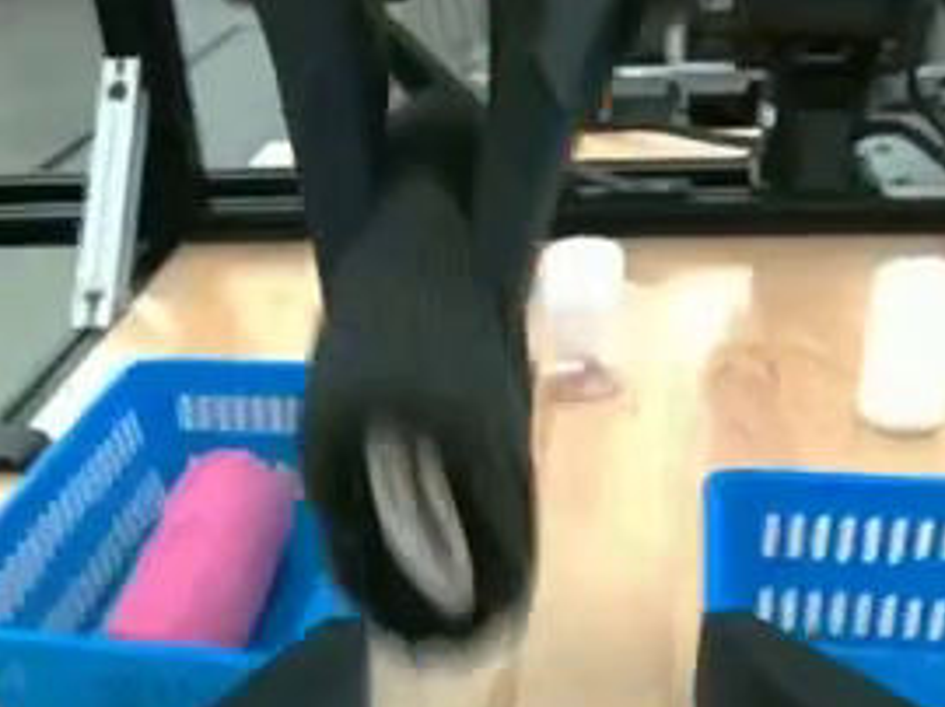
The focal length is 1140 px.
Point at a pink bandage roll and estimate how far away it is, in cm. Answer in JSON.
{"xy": [201, 575], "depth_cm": 34.2}
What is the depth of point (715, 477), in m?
0.321
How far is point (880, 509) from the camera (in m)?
0.317
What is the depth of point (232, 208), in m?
0.663
